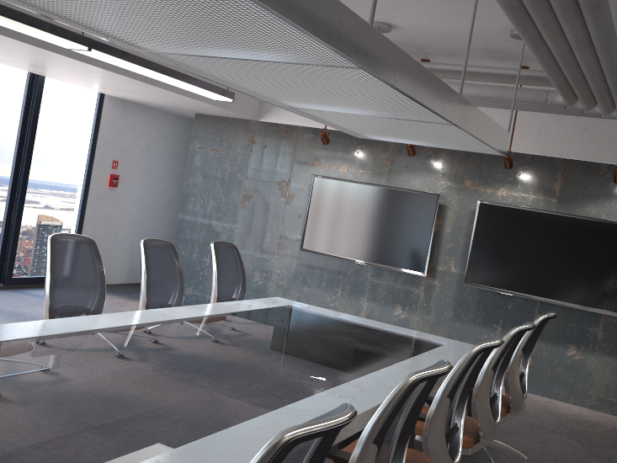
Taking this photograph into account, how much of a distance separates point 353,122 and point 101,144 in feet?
16.4

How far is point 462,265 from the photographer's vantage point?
8441mm

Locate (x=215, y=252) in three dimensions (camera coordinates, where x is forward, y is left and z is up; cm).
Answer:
(630, 79, -17)

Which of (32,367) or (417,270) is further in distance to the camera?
(417,270)

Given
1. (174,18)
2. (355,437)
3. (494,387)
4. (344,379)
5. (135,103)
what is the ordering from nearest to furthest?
(174,18) → (344,379) → (494,387) → (355,437) → (135,103)

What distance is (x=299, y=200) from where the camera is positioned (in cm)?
936

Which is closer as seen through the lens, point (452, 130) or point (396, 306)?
point (452, 130)

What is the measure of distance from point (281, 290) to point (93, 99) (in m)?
3.46

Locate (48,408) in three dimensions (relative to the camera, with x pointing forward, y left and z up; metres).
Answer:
(2.75, 0.96, -0.65)

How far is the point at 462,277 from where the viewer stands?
332 inches

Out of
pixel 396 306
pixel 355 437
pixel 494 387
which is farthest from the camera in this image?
pixel 396 306

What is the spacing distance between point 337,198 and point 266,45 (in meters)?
5.70

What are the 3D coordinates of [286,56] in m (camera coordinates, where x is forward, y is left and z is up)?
(3.51, 0.10, 0.83)

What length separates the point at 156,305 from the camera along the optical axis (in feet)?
18.1

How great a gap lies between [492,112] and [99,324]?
5.53m

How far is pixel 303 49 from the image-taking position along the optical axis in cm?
327

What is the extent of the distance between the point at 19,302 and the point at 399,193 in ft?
14.5

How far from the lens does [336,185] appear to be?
29.6ft

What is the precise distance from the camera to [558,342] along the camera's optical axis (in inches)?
314

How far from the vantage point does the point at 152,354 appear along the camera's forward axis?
3.82 m

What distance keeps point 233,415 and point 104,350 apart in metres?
0.99

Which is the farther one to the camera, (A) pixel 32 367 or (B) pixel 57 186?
(B) pixel 57 186

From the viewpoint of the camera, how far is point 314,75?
3.92 metres
